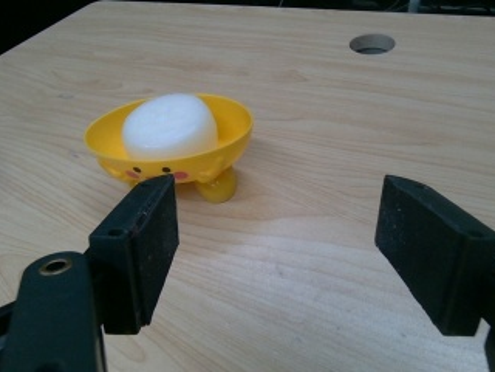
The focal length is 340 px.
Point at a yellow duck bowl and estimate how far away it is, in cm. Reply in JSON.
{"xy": [203, 168], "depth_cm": 22.2}
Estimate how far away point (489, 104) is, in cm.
28.6
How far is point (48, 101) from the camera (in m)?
0.409
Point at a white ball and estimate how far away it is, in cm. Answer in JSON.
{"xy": [169, 126], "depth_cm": 22.5}
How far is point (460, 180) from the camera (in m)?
0.238
